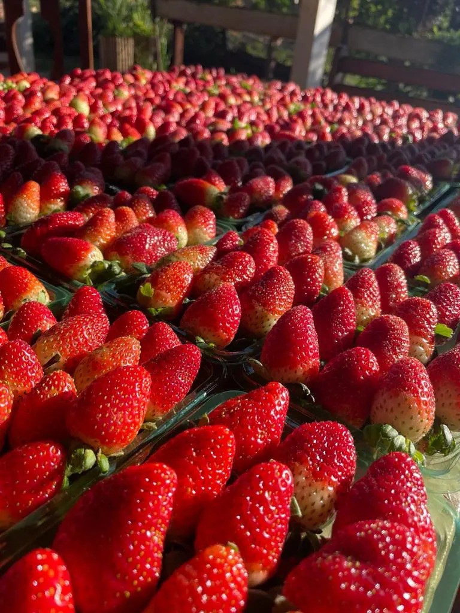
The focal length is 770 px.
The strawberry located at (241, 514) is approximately 29 mm in width.
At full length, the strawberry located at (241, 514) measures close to 43 mm.
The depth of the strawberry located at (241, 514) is 262 mm.
